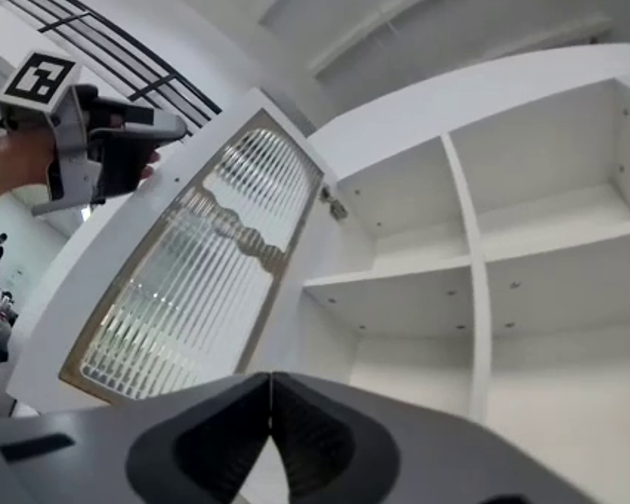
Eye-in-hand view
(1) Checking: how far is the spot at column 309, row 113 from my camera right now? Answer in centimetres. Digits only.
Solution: 319.1
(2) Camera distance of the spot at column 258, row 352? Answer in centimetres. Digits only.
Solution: 29.9
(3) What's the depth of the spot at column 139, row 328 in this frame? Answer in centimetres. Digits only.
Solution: 19.2
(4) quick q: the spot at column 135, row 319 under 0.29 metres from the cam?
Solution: Yep
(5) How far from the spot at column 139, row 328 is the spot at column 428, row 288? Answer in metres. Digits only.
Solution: 0.364
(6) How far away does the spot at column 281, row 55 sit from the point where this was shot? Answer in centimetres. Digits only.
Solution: 302.0
